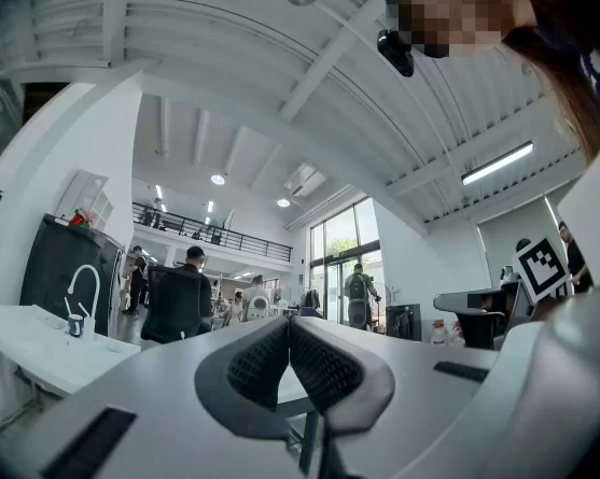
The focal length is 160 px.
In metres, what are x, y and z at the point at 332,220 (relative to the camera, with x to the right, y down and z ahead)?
(1.468, -0.879, 7.322)

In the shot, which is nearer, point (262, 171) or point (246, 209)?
point (262, 171)

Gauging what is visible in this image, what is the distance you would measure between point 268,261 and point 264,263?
9.81 inches

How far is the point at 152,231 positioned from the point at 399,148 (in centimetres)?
760.4

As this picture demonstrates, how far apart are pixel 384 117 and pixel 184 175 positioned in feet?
26.025

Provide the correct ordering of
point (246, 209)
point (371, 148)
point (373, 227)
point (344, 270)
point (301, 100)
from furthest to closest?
point (246, 209) → point (344, 270) → point (373, 227) → point (371, 148) → point (301, 100)

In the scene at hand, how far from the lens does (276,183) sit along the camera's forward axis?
292.62 inches

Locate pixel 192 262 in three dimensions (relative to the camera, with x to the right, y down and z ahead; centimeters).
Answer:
(-112.9, 24.2, 150.2)

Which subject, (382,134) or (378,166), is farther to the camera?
(378,166)

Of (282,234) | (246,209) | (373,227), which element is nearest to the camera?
(373,227)

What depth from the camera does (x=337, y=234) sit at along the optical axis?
6.813 meters

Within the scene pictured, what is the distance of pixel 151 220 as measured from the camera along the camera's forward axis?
5.205 meters

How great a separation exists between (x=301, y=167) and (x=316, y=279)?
4.767m

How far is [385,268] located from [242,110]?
187.59 inches

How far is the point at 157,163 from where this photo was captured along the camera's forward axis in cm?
536.2

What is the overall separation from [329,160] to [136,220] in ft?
25.016

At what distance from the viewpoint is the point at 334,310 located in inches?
230.94

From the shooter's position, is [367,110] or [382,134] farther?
[382,134]

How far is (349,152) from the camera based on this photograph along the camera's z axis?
199.5 cm

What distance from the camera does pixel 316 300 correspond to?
6332 millimetres

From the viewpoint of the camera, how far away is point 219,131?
16.773ft

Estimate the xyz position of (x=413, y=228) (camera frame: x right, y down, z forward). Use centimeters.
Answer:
(262.2, -24.4, 340.2)

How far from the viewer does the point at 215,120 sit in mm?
4646
